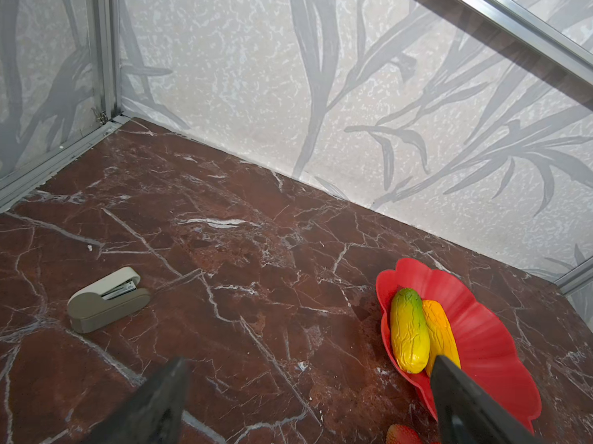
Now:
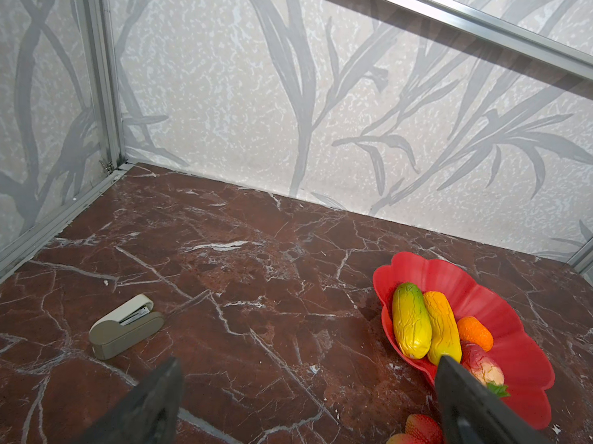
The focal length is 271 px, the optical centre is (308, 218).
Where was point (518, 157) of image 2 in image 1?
[530, 172]
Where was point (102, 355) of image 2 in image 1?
[81, 329]
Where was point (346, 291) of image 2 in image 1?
[341, 287]
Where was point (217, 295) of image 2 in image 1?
[209, 276]
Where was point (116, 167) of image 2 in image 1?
[110, 118]
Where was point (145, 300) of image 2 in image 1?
[132, 274]
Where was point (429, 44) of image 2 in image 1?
[465, 38]
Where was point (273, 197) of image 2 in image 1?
[275, 176]
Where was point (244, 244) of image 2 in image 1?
[241, 223]
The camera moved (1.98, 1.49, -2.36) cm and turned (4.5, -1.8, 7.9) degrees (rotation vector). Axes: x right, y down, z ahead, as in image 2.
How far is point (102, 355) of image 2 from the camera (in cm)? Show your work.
Match in image 1: (81, 329)
Lens distortion: small, but non-square pixels can throw off triangulation
Depth by eye ≈ 27.2 cm
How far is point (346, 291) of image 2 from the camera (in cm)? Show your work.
Match in image 1: (341, 287)
Lens distortion: small
Without the rotation = (341, 287) rotated by (-4.5, 1.8, -7.9) degrees = (361, 305)
Disparity in x = 361 − 346 = 15 px
Pixels from centre = 361 − 308 = 53 px
Depth = (focal length × move right − pixels from centre × move ahead) / disparity = (271 × 1.98 − 53 × (-2.36)) / 15 = (536.58 − (-125.08)) / 15 = 661.66 / 15 = 44.1 cm
